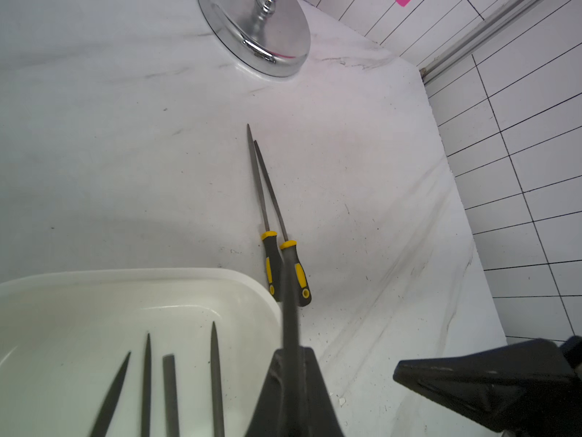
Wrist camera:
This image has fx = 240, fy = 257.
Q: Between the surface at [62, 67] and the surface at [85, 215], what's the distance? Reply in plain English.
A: The straight-line distance between the surface at [62, 67] and the surface at [85, 215] is 11.0 cm.
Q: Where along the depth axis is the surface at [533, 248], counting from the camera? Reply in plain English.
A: Seen from the camera, the surface at [533, 248] lies at a depth of 50.4 cm.
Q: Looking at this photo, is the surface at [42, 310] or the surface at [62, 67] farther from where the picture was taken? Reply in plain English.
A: Of the surface at [42, 310] and the surface at [62, 67], the one farther from the camera is the surface at [62, 67].
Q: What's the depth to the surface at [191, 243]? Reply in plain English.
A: In camera coordinates, the surface at [191, 243] has a depth of 20.4 cm.
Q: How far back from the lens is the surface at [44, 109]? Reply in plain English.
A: Along the camera's viewing axis, the surface at [44, 109] is 17.0 cm out.
